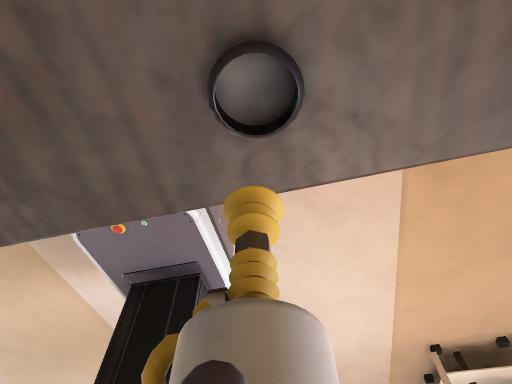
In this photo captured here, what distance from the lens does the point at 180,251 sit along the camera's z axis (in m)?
1.112

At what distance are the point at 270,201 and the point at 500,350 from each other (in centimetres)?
285.2

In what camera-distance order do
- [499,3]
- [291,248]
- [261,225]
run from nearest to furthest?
[261,225]
[499,3]
[291,248]

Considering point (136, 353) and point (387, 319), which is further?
point (387, 319)

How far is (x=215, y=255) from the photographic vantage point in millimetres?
1132

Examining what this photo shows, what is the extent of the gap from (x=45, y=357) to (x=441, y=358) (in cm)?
282.3

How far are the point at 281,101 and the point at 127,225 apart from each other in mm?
925

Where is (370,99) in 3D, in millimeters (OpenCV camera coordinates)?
(98, -79, 258)

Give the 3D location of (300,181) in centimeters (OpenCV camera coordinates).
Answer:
(4.6, -1.1, 30.9)

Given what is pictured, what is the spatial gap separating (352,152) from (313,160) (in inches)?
1.48

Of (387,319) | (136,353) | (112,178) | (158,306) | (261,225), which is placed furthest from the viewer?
(387,319)

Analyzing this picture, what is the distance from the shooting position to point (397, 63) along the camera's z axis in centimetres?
24.1

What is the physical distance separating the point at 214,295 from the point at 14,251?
71.72 inches

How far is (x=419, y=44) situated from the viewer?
0.763 ft

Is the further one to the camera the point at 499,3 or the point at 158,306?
the point at 158,306

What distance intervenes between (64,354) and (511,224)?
2785mm

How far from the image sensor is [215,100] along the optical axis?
24.9 cm

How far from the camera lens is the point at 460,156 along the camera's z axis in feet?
0.964

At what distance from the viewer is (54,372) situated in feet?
7.399

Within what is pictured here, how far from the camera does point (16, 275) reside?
1.576 meters

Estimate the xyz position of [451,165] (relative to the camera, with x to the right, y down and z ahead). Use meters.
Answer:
(0.776, -0.105, 1.194)

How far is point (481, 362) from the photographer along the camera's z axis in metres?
2.220
